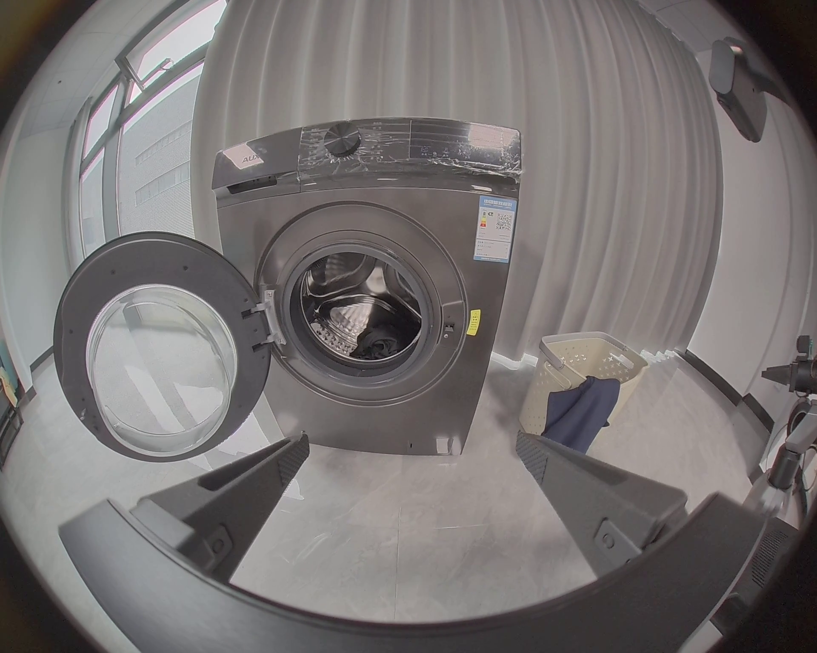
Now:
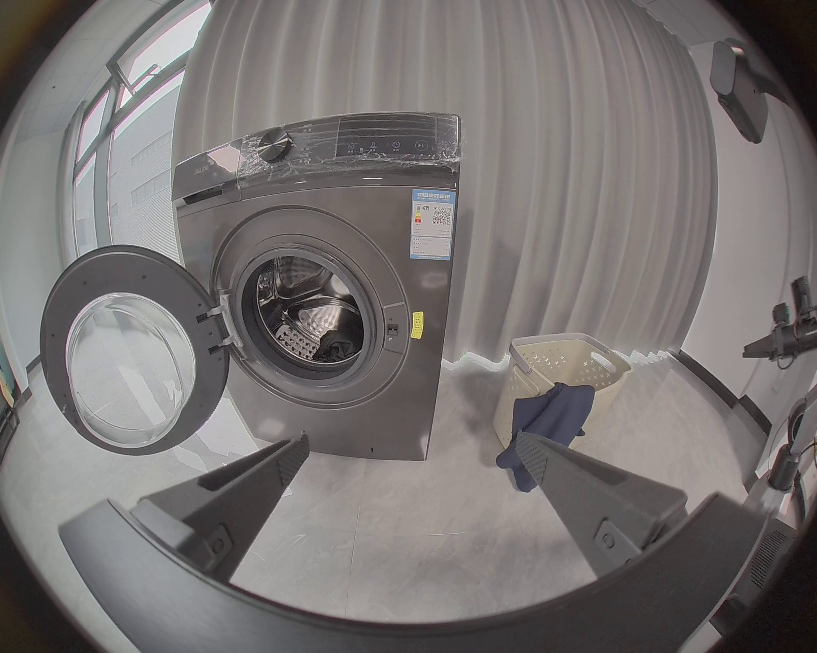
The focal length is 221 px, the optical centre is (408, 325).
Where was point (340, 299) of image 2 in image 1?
[375, 297]
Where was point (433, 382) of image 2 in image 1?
[481, 378]
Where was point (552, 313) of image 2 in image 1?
[570, 313]
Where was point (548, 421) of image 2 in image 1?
[580, 412]
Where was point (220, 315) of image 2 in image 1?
[264, 312]
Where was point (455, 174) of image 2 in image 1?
[517, 184]
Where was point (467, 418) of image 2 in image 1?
[495, 414]
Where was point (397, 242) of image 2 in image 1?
[462, 243]
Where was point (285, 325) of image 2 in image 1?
[317, 324]
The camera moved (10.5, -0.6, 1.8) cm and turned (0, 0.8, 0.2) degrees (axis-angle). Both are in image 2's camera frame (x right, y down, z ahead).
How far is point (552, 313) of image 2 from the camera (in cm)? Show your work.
In image 1: (570, 313)
Lens distortion: too large to triangulate
Estimated depth ≈ 96.4 cm
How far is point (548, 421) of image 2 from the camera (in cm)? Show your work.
In image 1: (580, 412)
Lens distortion: too large to triangulate
Estimated depth ≈ 43.2 cm
